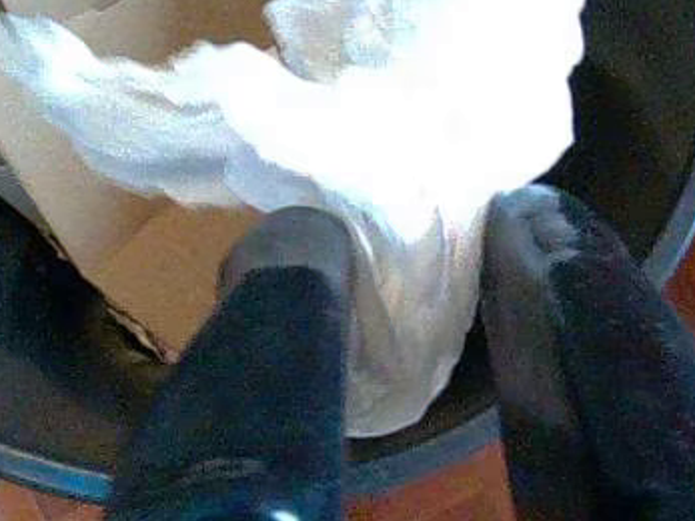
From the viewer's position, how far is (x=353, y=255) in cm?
9.0

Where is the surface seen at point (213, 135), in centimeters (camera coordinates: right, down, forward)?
(-1.7, -1.6, 10.3)

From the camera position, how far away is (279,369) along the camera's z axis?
0.202ft

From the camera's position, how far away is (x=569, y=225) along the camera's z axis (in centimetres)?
8.4

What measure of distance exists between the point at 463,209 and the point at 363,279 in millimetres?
15

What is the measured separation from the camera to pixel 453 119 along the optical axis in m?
0.098

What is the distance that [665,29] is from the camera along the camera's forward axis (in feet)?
0.780

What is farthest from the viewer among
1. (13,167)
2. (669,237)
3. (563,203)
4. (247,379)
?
(13,167)

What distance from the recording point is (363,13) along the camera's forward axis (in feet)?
0.362

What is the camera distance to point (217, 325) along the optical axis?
2.65 inches

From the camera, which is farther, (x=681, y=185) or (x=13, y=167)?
(x=13, y=167)

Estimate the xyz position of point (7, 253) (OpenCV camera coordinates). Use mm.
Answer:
(-138, -2, 335)

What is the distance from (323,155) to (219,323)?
32 mm

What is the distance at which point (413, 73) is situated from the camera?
101 mm

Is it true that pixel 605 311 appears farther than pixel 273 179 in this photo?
No

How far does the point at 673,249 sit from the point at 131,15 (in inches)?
9.10

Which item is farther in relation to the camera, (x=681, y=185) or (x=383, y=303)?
(x=681, y=185)

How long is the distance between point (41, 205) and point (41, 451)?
0.456 ft

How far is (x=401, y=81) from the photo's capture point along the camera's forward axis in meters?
0.100

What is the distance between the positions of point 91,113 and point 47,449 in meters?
0.141

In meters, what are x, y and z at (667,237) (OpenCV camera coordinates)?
(0.087, -0.006, 0.213)

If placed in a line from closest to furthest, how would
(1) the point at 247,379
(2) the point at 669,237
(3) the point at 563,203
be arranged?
(1) the point at 247,379
(3) the point at 563,203
(2) the point at 669,237
